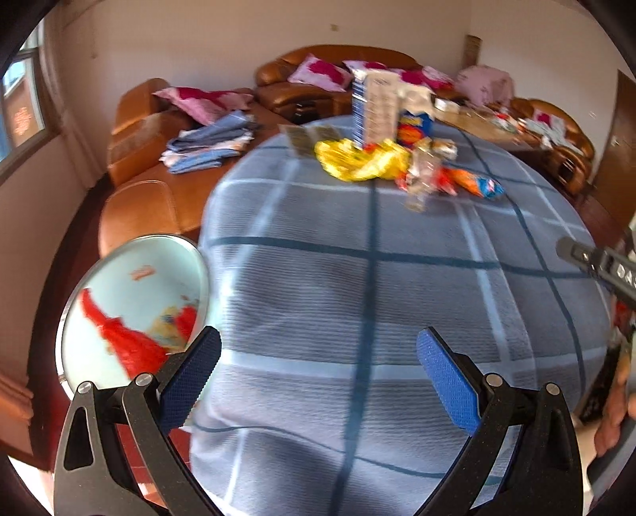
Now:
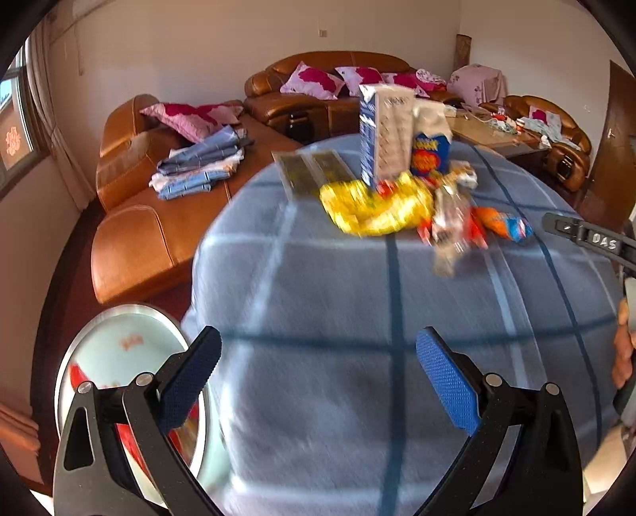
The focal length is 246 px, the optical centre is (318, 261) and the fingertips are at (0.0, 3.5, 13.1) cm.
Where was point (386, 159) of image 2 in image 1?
[375, 129]
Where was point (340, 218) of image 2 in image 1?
[331, 167]
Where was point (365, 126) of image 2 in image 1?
[358, 102]
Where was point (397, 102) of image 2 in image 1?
[383, 82]
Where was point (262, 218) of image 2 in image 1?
[269, 169]
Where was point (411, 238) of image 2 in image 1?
[390, 187]
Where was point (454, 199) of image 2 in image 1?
[426, 155]
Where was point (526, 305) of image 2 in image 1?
[493, 245]
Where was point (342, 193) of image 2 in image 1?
[332, 147]
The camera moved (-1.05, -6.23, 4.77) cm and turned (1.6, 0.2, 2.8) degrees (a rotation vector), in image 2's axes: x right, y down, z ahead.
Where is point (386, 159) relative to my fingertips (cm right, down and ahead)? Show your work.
Same point in image 1: (375, 129)
Lens distortion: too large to triangulate
Estimated depth ≈ 27.0 cm
Right of the camera ≈ 8.2 cm
Down from the camera ≈ -12.2 cm
Offset = (right, down, depth) - fingertips = (8.2, -12.2, 27.0) - (0.0, 3.5, 13.1) = (8.2, -15.7, 13.9) cm
Between the fingers? no
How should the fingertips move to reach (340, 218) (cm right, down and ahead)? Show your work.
Same point in image 1: (331, 167)
Lens distortion: too large to triangulate
Estimated depth ≈ 22.7 cm
Right of the camera = (x - centre x) × depth / focal length = (340 - 318) × 22.7 / 246 = 2.0 cm
Down from the camera = (y - centre y) × depth / focal length = (218 - 261) × 22.7 / 246 = -4.0 cm
Offset = (right, down, depth) - fingertips = (2.0, -4.0, 22.7) - (0.0, 3.5, 13.1) = (2.0, -7.5, 9.6) cm
Between the fingers? no
